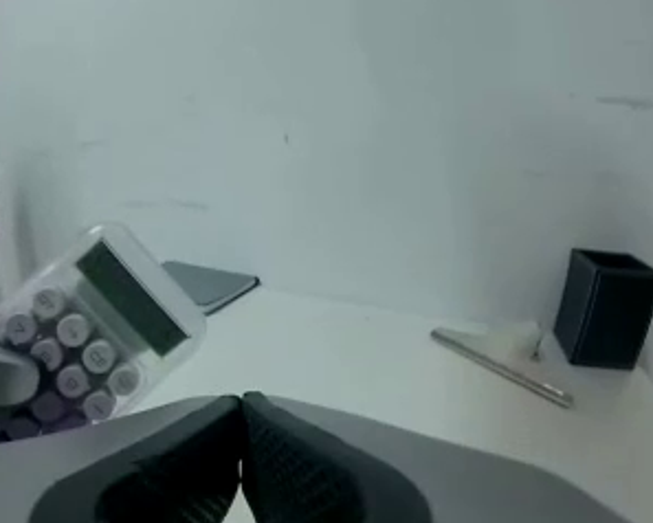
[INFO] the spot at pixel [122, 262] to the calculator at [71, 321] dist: 41 mm
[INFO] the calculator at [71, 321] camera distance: 135 mm
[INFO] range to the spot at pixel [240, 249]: 598 mm
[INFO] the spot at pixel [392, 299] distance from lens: 527 mm
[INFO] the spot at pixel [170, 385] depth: 327 mm
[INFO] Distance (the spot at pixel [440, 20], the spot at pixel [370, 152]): 213 mm
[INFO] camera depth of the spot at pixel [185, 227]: 632 mm
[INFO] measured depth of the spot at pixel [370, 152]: 480 mm
